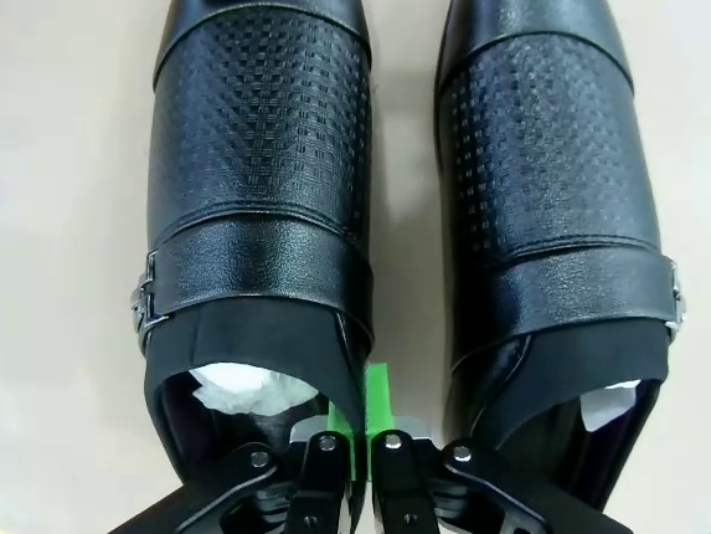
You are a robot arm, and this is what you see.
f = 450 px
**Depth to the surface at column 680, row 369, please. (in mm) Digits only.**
219

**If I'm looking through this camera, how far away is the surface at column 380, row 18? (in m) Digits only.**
0.170

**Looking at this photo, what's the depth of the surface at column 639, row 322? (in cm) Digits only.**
11.0

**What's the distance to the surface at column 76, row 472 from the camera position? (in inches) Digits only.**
9.5

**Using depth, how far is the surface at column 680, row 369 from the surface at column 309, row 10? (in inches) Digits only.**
10.7

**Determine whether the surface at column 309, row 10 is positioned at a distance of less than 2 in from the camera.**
nope

